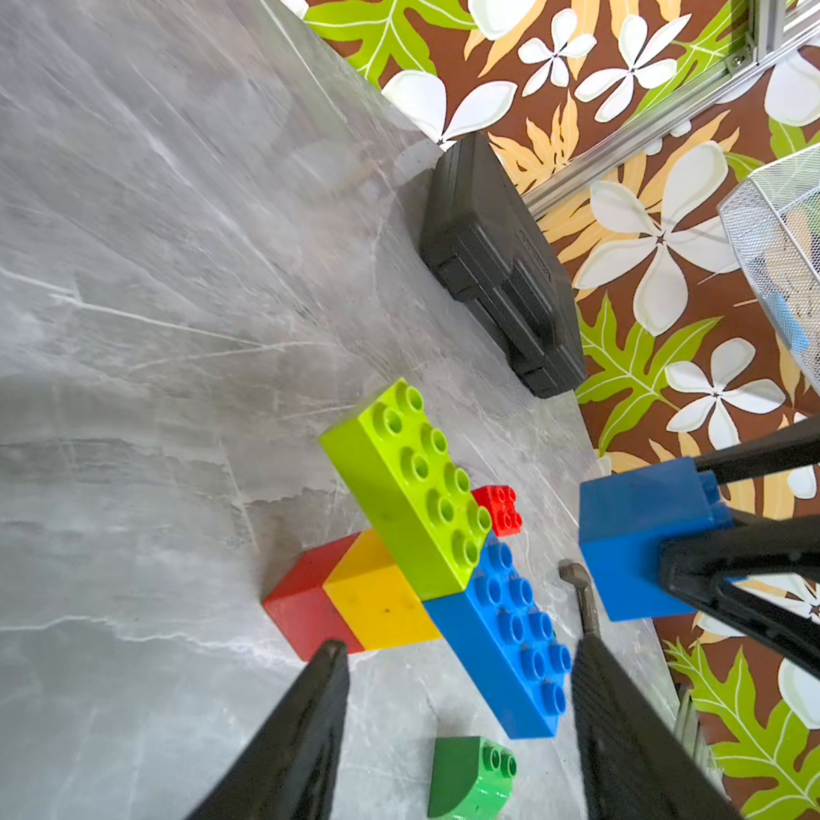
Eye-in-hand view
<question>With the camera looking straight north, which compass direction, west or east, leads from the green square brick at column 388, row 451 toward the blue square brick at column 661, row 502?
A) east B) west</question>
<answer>A</answer>
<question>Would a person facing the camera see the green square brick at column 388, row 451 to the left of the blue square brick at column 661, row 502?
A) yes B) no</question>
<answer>B</answer>
